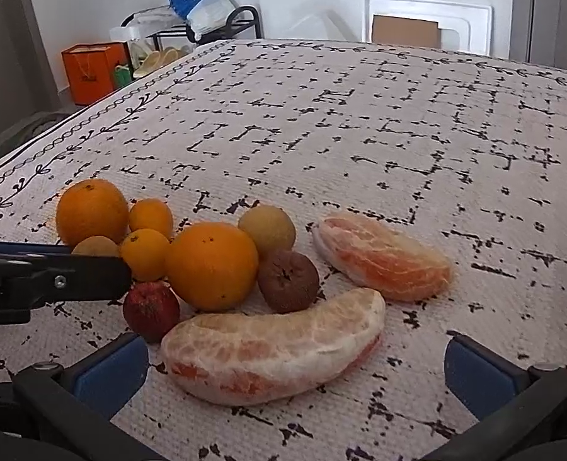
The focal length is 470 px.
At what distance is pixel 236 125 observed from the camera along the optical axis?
32.8 centimetres

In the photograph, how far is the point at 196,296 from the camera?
0.186 metres

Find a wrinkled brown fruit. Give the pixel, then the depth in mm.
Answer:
(288, 280), 184 mm

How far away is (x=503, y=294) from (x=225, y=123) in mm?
230

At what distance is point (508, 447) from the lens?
0.198 ft

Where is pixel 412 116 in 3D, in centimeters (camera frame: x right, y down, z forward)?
(8.8, -7.8, 30.9)

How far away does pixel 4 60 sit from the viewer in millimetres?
2154

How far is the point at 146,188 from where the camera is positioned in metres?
0.273

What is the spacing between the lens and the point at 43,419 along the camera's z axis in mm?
69

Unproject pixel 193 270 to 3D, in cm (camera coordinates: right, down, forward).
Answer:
(-3.6, 1.6, 18.5)

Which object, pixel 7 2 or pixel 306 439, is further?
pixel 7 2

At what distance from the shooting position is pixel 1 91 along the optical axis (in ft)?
7.231

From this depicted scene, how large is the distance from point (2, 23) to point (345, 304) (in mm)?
2708

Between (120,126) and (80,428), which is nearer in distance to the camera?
(80,428)

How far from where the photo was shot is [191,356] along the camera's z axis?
0.158m

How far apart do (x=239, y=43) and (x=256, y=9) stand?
4.757 feet

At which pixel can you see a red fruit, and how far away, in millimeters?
(151, 310), 182 millimeters

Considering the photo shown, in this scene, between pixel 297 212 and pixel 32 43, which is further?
pixel 32 43

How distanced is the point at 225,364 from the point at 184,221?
11.4 cm
